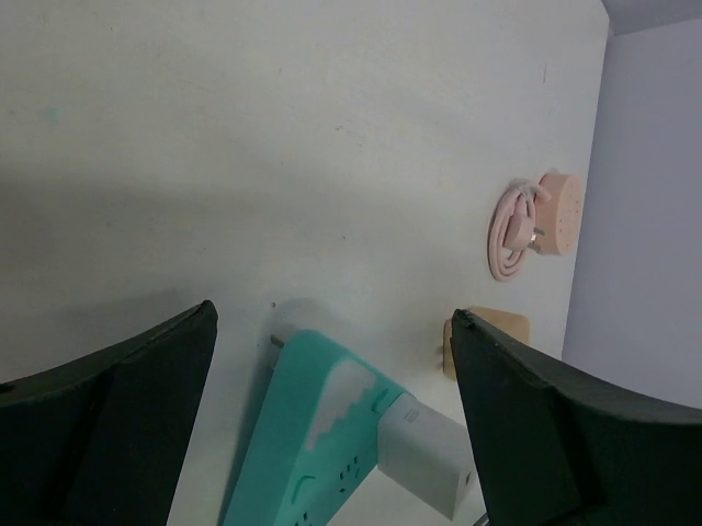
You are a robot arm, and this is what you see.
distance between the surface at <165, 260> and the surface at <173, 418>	0.089 metres
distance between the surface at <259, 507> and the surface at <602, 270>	0.711 metres
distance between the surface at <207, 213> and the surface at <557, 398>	0.166 metres
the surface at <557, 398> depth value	0.076 metres
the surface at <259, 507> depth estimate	0.209 metres
